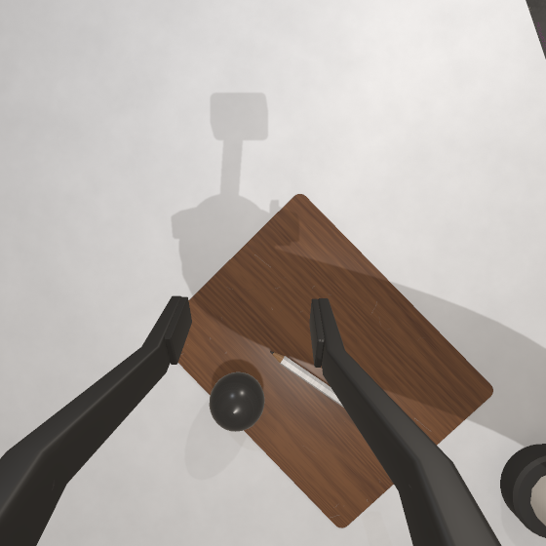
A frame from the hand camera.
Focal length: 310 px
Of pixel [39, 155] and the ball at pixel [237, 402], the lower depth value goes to the ball at pixel [237, 402].
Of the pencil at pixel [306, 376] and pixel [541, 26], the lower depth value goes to the pencil at pixel [306, 376].
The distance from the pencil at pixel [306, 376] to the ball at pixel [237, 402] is 8.2 centimeters.
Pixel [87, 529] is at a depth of 36.7 centimeters.
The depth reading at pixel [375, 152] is 34.0 centimeters.
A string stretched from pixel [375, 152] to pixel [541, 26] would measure 116.2 centimeters.
